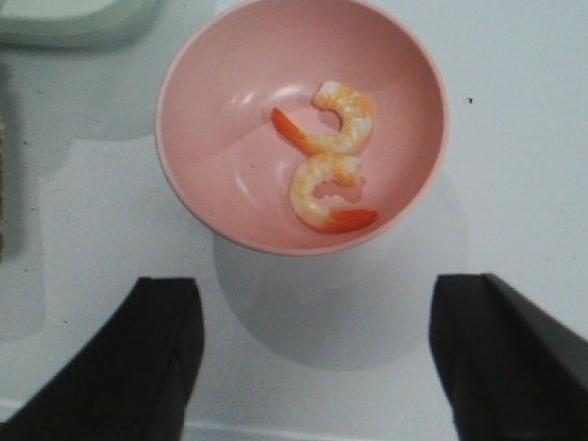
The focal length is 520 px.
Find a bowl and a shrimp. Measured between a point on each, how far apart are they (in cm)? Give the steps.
Bowl: at (264, 55), depth ≈ 28.2 cm
Shrimp: at (323, 167), depth ≈ 27.6 cm
Difference in the image plane ≈ 6.8 cm
Depth difference = 28.2 − 27.6 = 0.6 cm
Distance = √(difference in the image plane² + depth difference²) = √(6.8² + 0.6²) = 6.8 cm
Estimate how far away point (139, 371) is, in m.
0.08
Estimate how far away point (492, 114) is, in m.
0.30
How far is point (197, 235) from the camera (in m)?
0.28
